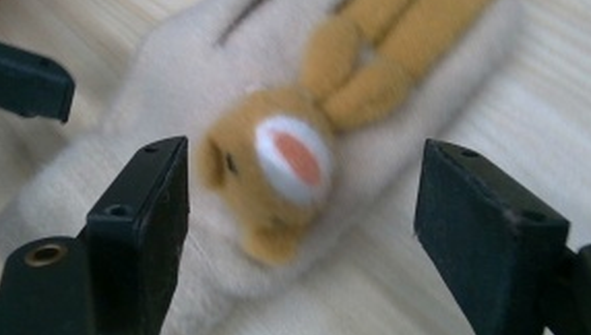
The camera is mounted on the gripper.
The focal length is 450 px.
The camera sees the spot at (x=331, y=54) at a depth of 13 centimetres.
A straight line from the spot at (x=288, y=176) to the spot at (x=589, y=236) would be 10 centimetres long.
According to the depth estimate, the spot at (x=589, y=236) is 15 centimetres from the camera.
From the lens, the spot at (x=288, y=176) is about 12 centimetres away.
